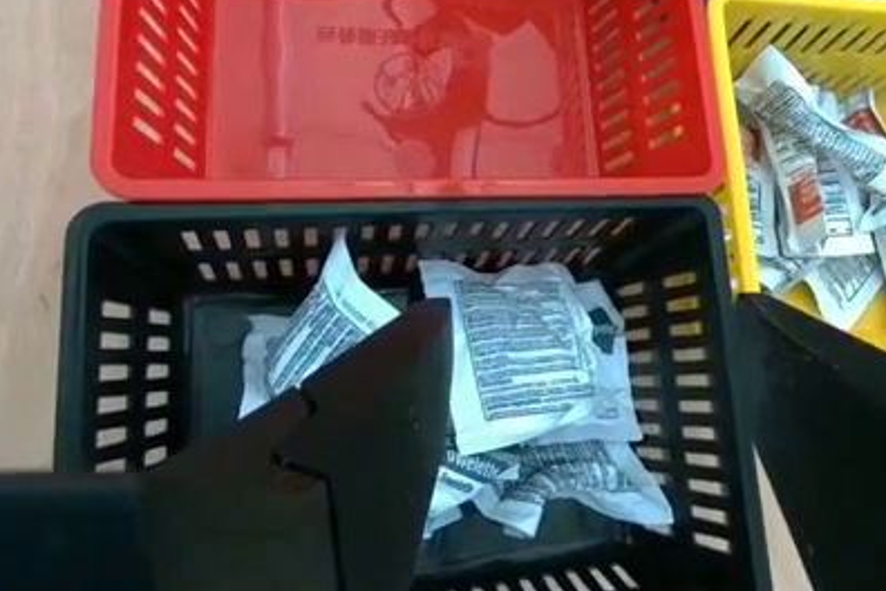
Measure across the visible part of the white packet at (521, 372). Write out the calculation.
Actual span ~ 4.6 cm
Edge pixels: (501, 273), (535, 435)
Span in pixels = sqrt((535 - 501)**2 + (435 - 273)**2) = 166 px
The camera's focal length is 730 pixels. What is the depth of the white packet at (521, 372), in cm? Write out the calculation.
Distance = focal length * actual span / span in pixels = 730 * 4.6 / 166 = 20.2 cm
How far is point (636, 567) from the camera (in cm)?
20.5
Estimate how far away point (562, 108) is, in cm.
24.5
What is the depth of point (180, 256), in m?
0.175
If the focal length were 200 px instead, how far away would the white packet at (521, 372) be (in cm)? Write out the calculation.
Distance = focal length * actual span / span in pixels = 200 * 4.6 / 166 = 5.5 cm
